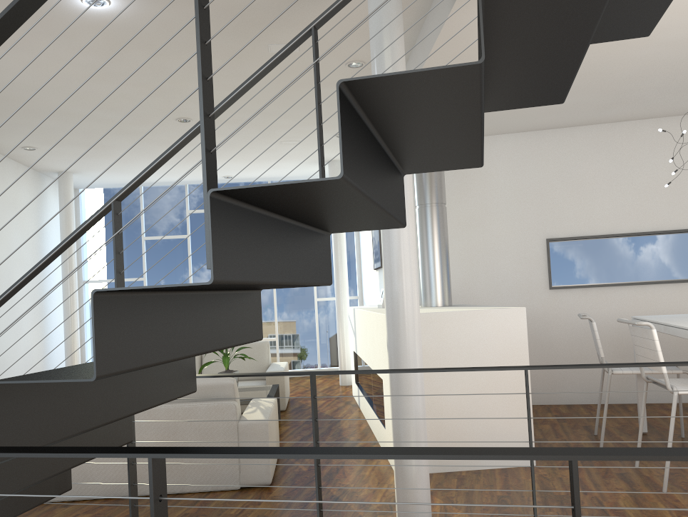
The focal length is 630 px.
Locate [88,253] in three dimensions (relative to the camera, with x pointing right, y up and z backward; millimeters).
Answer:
(-3094, 56, -7606)

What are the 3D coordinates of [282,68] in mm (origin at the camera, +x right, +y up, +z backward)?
(-386, 1195, -4003)

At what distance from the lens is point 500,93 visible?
177cm

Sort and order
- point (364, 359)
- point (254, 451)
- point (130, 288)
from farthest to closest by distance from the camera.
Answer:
point (364, 359) > point (130, 288) > point (254, 451)

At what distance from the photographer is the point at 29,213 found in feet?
20.6

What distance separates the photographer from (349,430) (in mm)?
4441

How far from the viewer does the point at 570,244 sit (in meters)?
5.14

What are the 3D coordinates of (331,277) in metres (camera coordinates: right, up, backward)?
(-0.04, -0.06, -2.01)

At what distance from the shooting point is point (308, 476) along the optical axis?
11.0 ft

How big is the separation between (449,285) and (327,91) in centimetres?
162

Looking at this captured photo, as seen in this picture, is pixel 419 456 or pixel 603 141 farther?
pixel 603 141

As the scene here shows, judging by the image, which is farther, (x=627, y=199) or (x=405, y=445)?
(x=627, y=199)

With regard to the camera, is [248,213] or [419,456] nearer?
[419,456]

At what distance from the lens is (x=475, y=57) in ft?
11.3

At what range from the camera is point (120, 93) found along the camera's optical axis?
4.29 metres

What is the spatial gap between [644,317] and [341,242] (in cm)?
350

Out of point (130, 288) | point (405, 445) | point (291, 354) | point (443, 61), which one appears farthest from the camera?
point (291, 354)

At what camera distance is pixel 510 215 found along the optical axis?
17.0 feet

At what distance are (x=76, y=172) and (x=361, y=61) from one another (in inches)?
158

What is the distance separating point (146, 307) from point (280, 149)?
4957 mm

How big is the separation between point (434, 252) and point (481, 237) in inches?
36.9

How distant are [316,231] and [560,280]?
12.4 ft

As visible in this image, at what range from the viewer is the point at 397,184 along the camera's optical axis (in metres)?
1.82
